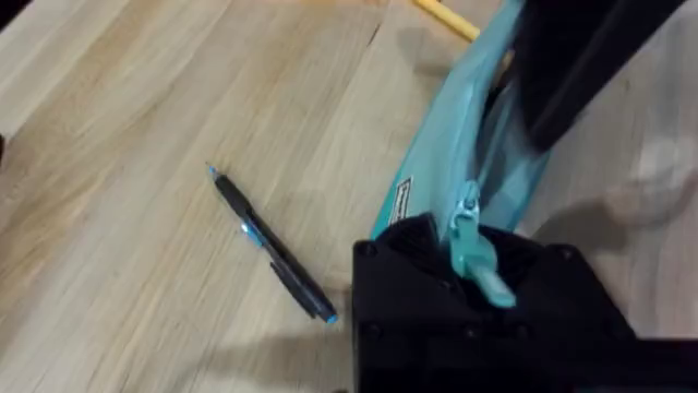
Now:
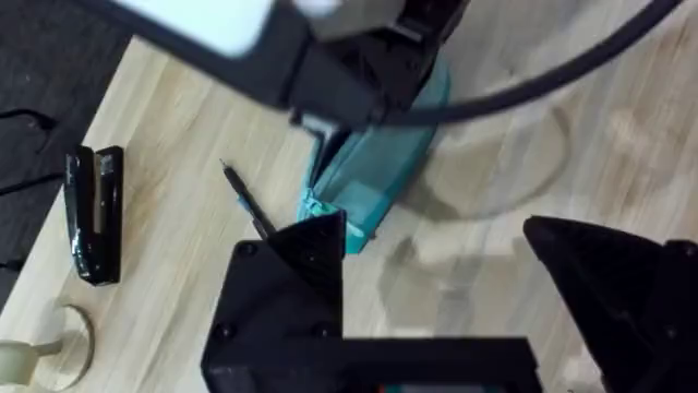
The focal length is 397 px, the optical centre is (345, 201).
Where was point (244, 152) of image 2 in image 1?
[249, 154]
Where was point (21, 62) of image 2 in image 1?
out of view
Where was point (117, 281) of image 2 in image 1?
out of view
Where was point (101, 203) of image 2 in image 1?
out of view
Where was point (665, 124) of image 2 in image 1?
out of view
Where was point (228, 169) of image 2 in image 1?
[222, 179]
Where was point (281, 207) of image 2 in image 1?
[321, 243]
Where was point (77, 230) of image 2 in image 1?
out of view
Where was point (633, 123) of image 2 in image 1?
out of view
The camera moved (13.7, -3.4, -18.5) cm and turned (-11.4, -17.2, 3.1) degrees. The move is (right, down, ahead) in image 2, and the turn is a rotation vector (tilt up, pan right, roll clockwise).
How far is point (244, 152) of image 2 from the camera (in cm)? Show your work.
Match in image 1: (249, 154)
Lens distortion: small
With the camera's turn undone = (249, 154) rotated by (11.4, 17.2, -3.1) degrees = (364, 75)
Parallax in x = 364 - 244 = 120 px
Pixels from centre = 364 - 345 = 19 px
Depth = (focal length · move right - pixels from centre · move ahead) / parallax = (397 · 13.7 - 19 · (-18.5)) / 120 = (5438.9 - (-351.5)) / 120 = 5790.4 / 120 = 48.3 cm
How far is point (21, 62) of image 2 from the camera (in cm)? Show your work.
Match in image 1: out of view, so can't triangulate
Estimated depth ≈ 204.0 cm
